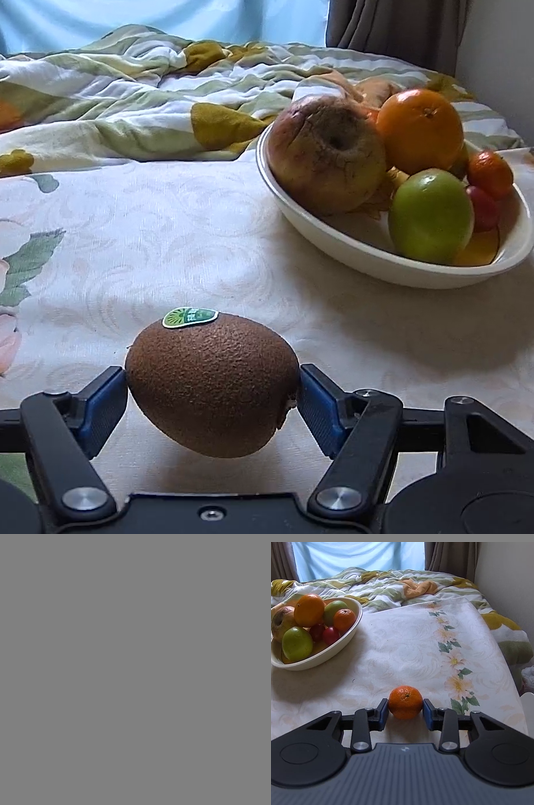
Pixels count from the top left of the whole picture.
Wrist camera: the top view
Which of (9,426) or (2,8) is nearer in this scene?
(9,426)

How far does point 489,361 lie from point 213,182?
0.694ft

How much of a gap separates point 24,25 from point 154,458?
1.522 meters

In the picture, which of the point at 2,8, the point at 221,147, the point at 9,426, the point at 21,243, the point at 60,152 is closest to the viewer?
the point at 9,426

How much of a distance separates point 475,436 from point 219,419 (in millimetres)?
71

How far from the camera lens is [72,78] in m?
0.740

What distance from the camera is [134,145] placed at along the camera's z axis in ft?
2.124

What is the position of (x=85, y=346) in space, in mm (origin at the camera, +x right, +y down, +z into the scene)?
(-86, 38, 191)

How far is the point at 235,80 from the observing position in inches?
36.29

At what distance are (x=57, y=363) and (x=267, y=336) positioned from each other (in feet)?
0.361

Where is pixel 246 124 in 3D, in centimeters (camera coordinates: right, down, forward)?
(-3.0, -23.2, 67.7)

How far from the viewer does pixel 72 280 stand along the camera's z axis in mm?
220

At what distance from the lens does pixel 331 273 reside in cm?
24.2

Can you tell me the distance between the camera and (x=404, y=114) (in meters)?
0.239

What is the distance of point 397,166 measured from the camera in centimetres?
25.1

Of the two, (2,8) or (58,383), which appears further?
(2,8)

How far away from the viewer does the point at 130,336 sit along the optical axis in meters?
0.198
